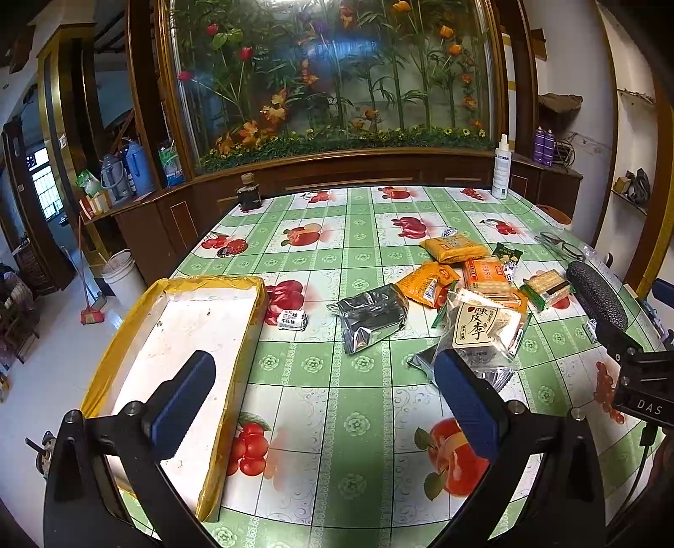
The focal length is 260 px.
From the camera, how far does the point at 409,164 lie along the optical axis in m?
1.173

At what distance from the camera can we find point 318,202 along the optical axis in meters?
0.610

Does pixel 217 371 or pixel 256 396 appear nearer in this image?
pixel 256 396

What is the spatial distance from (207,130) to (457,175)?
1392mm

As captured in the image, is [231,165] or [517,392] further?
[231,165]

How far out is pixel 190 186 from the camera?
1.283m

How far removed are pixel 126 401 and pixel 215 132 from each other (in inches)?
55.31

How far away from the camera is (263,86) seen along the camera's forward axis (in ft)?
3.369

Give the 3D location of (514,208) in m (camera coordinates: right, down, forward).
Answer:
(0.467, -0.167, 0.495)

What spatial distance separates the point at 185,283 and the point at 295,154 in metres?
1.091

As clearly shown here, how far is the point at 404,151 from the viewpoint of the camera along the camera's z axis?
1.129 m

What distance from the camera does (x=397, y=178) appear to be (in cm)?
122.2

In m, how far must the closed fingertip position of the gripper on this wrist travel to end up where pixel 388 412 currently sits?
0.125

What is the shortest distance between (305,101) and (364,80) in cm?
32.0

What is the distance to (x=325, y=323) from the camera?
11.86 inches

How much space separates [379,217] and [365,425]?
40.3 centimetres

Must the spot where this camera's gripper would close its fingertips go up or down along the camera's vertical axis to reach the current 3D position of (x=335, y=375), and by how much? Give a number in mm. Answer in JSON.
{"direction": "down", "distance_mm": 63}

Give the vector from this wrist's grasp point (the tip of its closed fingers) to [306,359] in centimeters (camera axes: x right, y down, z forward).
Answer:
(-1.8, 5.2, 13.2)

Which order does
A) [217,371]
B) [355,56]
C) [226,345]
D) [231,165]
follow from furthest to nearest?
[231,165]
[355,56]
[226,345]
[217,371]

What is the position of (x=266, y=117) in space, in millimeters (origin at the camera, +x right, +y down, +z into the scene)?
(-290, -795, 1108)

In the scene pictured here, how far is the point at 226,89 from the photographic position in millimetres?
1032

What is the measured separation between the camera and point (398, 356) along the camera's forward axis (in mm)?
250

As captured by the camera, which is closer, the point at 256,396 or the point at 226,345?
the point at 256,396

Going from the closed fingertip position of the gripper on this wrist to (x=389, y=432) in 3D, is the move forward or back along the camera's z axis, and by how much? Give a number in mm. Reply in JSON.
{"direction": "forward", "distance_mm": 56}

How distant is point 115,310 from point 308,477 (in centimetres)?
218.6

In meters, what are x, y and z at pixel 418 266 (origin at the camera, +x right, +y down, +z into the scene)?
(0.138, -0.015, 0.361)

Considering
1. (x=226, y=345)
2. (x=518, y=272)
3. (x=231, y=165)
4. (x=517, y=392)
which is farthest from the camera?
(x=231, y=165)
